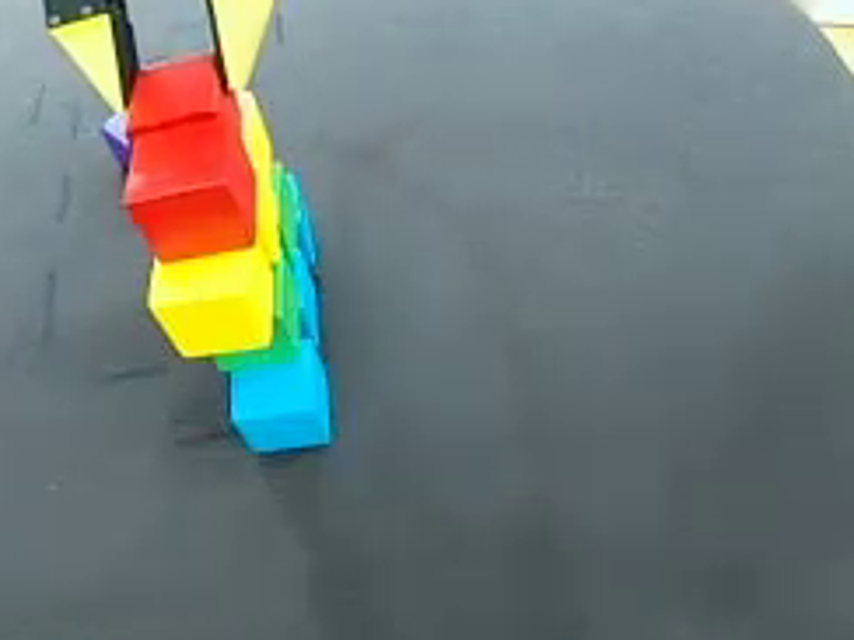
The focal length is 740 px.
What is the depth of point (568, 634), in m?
0.234
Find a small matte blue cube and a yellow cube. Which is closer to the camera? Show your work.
Small matte blue cube: pixel (278, 407), depth: about 25.6 cm
Yellow cube: pixel (208, 302), depth: about 20.8 cm
Compare the depths: 20.8 < 25.6
Answer: yellow cube
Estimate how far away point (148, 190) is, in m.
0.190
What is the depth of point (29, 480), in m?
0.290
